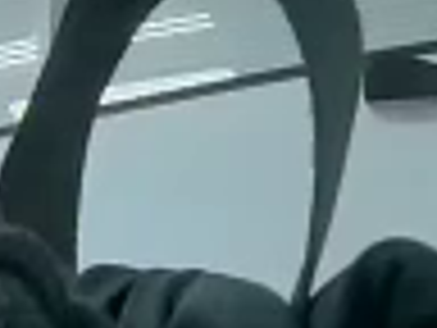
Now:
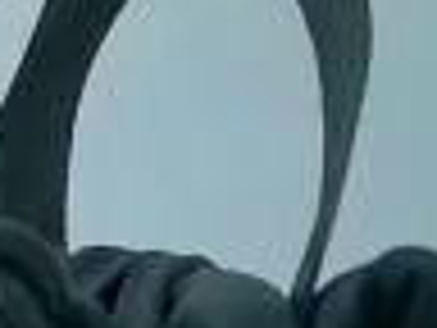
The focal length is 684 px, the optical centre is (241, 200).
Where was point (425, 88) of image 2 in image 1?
out of view
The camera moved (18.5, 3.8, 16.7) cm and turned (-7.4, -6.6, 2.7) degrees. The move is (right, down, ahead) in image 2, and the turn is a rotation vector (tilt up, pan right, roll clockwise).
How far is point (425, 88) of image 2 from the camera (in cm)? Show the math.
In image 1: out of view, so can't triangulate
Depth by eye ~ 69.3 cm
